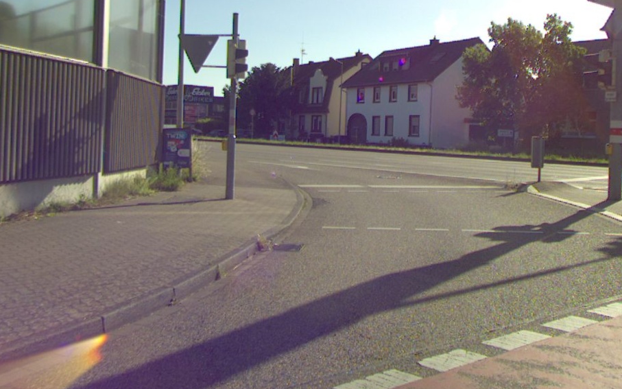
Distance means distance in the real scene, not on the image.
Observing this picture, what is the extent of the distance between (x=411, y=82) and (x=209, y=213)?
54317 millimetres

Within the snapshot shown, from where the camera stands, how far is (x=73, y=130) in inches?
417

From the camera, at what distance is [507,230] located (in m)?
9.97

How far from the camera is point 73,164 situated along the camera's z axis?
35.0ft

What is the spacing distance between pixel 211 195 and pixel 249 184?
267 centimetres

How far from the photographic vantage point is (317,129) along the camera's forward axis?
77911 millimetres

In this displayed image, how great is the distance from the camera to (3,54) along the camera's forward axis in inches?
349

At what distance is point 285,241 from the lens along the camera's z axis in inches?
358

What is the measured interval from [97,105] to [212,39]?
9.50 ft

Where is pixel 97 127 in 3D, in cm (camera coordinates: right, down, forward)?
(-354, -108, 1125)

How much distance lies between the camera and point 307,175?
18833 mm

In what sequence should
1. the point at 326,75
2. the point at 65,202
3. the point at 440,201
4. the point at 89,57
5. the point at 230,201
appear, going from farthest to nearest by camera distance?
the point at 326,75
the point at 440,201
the point at 230,201
the point at 89,57
the point at 65,202

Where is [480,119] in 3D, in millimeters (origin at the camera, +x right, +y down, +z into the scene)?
(15264, -6490, 61082)

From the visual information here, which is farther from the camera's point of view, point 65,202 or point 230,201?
point 230,201

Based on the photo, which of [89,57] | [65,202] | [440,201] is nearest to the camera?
[65,202]

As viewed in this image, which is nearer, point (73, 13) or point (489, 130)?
point (73, 13)

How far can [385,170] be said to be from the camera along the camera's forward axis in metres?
21.2

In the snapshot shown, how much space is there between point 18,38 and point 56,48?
898mm

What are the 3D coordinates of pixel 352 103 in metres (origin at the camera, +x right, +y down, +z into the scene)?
(4.36, -9.27, 71.65)

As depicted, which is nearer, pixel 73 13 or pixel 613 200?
pixel 73 13

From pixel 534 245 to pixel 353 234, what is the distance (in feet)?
7.85

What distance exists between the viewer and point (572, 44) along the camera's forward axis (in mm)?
51412

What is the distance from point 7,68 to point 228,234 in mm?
3667
